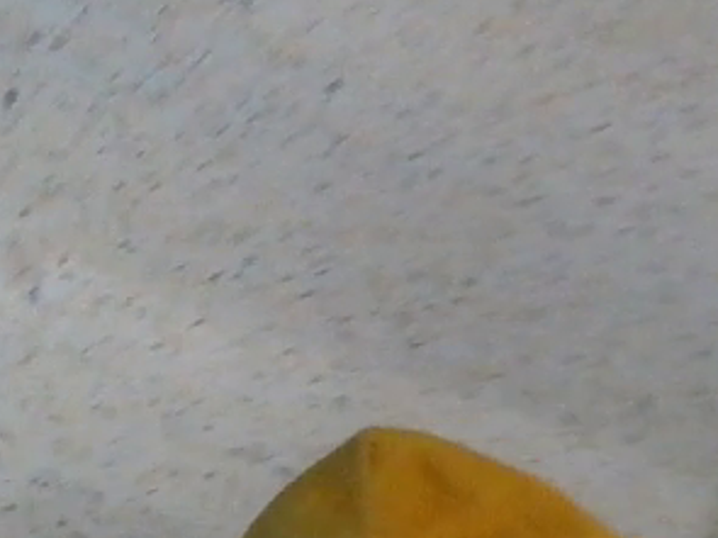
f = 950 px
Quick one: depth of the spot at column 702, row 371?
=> 30.9 cm
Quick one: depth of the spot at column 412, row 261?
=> 28.6 cm
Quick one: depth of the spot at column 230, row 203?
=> 27.3 cm
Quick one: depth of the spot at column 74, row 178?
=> 26.1 cm
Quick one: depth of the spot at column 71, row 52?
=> 26.9 cm
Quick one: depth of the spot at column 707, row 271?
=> 31.9 cm
